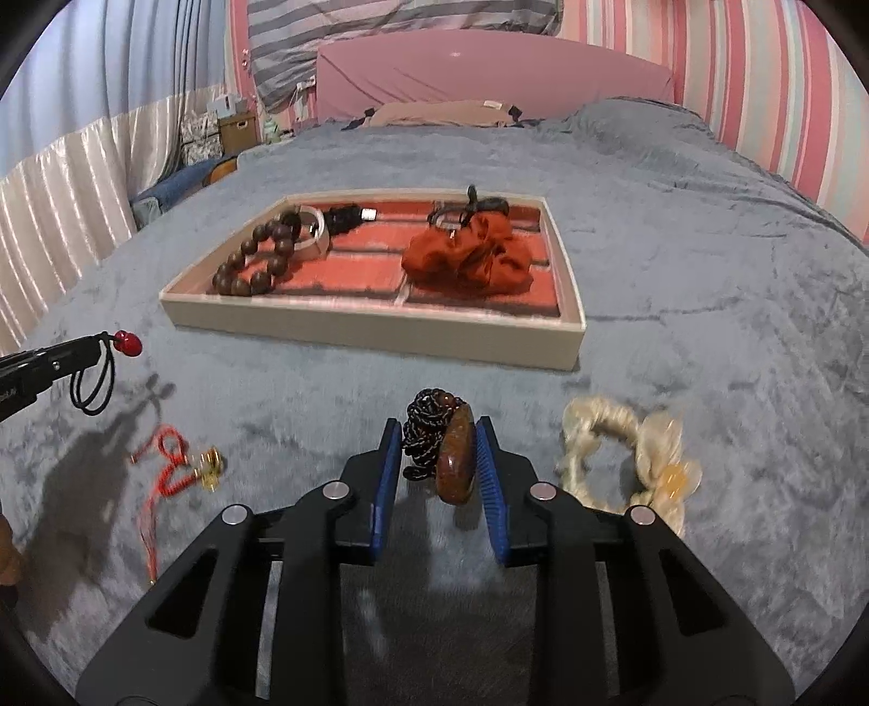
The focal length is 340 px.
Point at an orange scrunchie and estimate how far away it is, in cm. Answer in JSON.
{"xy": [484, 258], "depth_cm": 23.2}
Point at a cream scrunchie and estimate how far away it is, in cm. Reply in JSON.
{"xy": [671, 479], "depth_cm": 11.3}
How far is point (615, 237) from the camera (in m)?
0.349
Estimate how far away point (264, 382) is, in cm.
19.1
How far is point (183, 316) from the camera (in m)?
0.225
